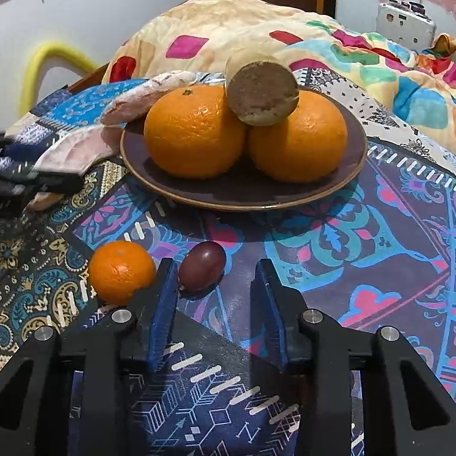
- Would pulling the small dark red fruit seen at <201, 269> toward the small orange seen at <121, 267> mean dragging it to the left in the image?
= yes
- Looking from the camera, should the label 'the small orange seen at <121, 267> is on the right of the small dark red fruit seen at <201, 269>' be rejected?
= yes
